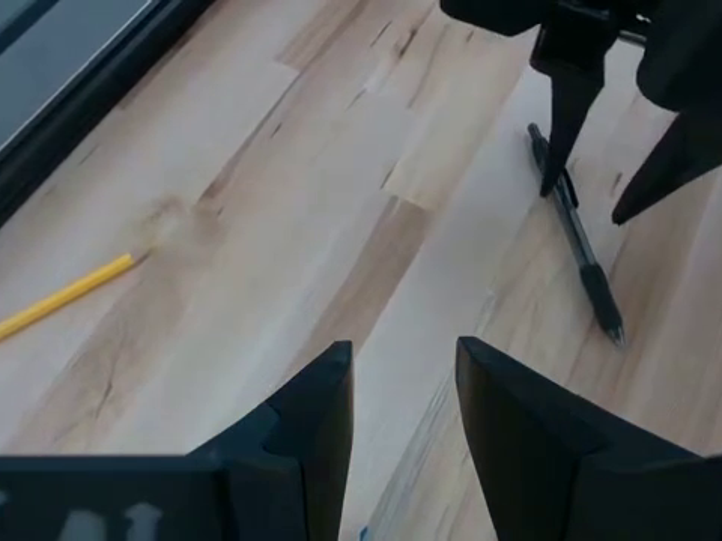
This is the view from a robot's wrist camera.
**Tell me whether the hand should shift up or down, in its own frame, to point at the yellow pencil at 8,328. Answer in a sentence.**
You'd move down.

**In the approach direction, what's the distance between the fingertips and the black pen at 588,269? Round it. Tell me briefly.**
Looks like 15 cm.

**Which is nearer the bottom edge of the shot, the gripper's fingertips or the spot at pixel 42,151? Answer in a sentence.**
The gripper's fingertips are closer to the bottom edge than the spot at pixel 42,151.

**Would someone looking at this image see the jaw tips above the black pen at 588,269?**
No.

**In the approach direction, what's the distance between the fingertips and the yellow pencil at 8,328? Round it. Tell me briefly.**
Looks like 14 cm.

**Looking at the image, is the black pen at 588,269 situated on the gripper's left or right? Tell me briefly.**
Right, judging by the image.

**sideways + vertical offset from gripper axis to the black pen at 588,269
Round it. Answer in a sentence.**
Shift 11 cm to the right and 3 cm down.

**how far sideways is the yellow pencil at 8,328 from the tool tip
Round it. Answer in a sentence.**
It's 20 cm to the left.

